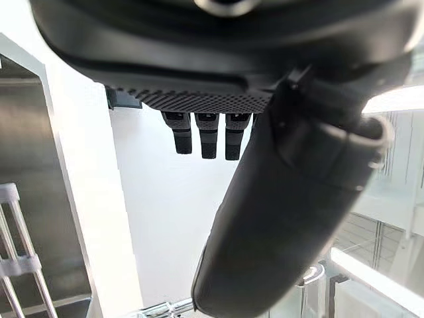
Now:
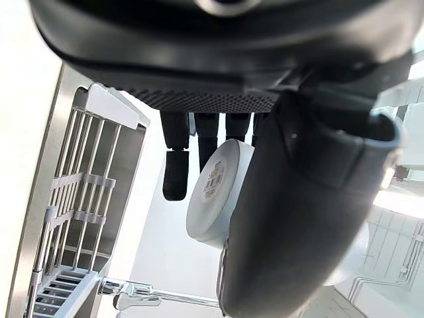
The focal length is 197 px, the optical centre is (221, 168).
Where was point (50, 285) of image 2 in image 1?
out of view
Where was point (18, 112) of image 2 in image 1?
out of view
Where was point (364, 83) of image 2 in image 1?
on the gripper
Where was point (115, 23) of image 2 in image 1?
on the gripper
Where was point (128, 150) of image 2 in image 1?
[28, 140]
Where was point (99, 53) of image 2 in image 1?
on the gripper
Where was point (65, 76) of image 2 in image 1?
out of view
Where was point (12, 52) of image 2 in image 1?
out of view
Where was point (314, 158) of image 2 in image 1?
on the gripper
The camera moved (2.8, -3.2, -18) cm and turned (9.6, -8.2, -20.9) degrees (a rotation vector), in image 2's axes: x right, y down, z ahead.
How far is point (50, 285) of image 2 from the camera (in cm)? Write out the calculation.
Same point in image 1: out of view, so can't triangulate
Estimated depth ~ 35.3 cm
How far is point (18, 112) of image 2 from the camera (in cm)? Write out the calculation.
Same point in image 1: out of view, so can't triangulate
Estimated depth ~ 12.7 cm
